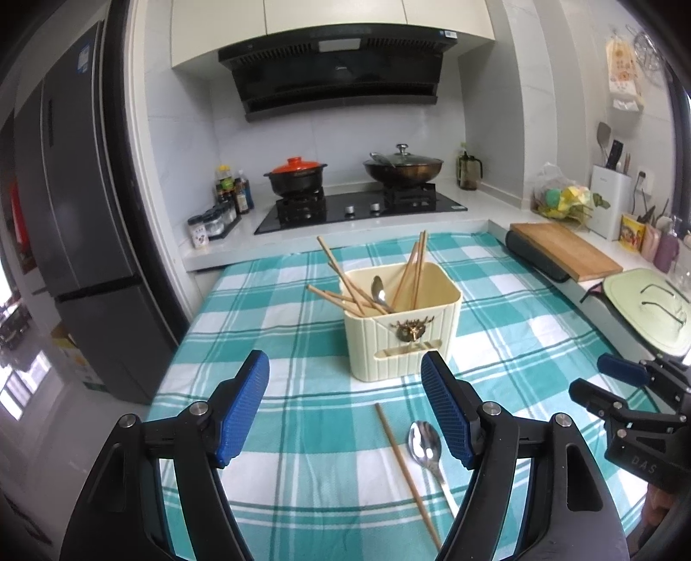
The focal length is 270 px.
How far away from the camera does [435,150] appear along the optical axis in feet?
3.839

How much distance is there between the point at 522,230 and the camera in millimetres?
606

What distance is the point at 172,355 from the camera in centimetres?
90.0

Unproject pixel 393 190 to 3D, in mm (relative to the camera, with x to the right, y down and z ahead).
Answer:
(194, -369, 973)

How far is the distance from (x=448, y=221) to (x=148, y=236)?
93.7 cm

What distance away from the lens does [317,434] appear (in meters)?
0.311

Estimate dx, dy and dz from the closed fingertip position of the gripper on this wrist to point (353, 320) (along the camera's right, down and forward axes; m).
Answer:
(0.013, 0.007, 0.191)

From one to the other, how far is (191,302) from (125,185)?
1.482ft

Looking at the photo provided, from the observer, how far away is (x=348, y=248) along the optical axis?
0.786 meters

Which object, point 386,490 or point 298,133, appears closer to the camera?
point 386,490

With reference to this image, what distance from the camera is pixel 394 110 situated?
1.063 m

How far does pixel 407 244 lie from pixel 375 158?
0.881 feet

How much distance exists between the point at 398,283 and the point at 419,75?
1.022 metres

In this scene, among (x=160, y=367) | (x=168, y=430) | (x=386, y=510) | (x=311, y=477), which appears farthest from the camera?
(x=160, y=367)

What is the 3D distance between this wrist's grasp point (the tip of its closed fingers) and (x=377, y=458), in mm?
228

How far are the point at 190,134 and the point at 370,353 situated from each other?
1051 mm

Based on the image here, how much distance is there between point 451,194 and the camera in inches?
42.13

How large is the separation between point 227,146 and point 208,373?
1127 millimetres

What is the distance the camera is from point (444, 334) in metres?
0.341

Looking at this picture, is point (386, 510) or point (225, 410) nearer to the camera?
point (225, 410)

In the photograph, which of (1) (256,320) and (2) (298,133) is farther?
(2) (298,133)

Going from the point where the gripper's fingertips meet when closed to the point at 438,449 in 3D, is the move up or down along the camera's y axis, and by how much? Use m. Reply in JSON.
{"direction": "down", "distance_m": 0.160}

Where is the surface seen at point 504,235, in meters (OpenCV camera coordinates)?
(0.484, -0.152, 0.689)

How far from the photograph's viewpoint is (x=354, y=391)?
14.46 inches

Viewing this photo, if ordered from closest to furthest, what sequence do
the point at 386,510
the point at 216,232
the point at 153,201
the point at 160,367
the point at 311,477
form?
the point at 386,510 → the point at 311,477 → the point at 153,201 → the point at 216,232 → the point at 160,367

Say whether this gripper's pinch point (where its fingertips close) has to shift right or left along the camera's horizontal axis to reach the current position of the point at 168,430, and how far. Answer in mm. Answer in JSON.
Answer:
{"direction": "left", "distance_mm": 58}

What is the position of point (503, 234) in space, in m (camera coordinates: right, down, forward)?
(0.484, -0.154, 0.694)
